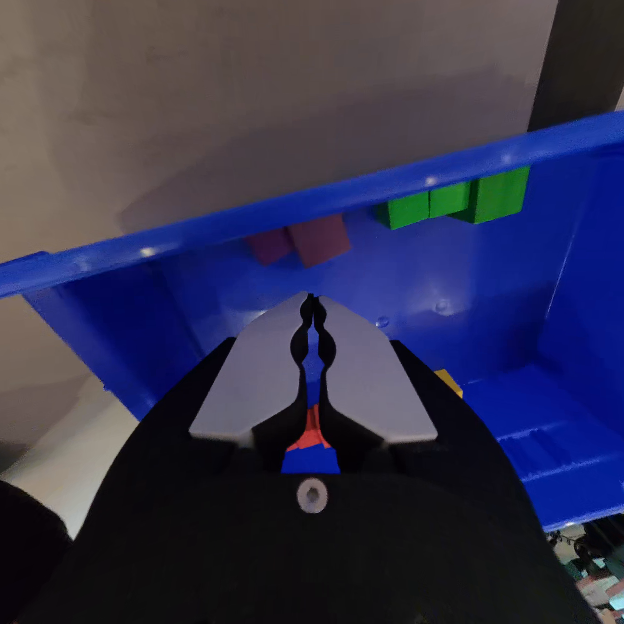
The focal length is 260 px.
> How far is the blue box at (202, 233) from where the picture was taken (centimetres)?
6.6cm.
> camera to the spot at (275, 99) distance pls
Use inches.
4.6in.
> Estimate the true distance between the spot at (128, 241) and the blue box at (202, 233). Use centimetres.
1.7cm.
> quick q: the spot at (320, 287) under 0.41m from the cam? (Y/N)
Y.
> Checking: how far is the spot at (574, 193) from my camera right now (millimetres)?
158mm.
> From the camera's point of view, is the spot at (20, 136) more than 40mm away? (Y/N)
Y.
